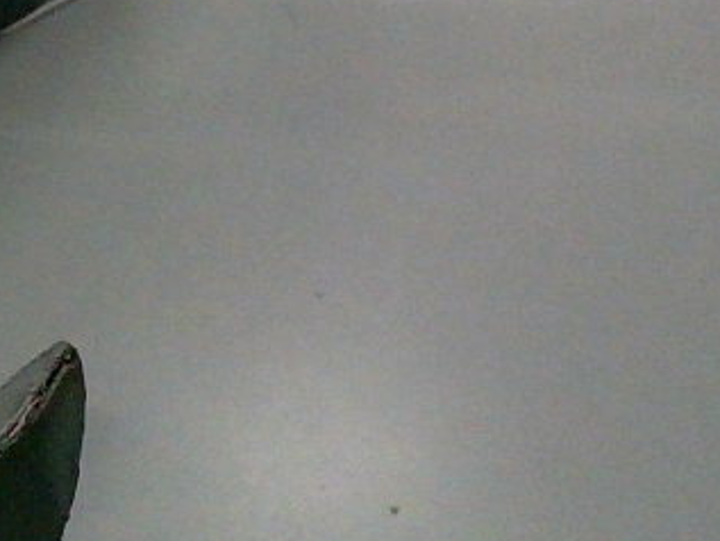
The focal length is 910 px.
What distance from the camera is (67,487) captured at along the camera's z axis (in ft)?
0.318

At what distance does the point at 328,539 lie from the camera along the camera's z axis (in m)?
0.706

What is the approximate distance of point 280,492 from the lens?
74.1 cm

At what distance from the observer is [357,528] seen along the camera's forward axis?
28.08 inches

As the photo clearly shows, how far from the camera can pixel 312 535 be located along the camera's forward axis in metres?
0.710

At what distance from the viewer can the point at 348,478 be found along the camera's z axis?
74.8 centimetres

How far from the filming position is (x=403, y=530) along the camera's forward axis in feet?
2.329

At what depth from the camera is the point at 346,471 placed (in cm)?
75.4

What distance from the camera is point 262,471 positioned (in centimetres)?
76.5
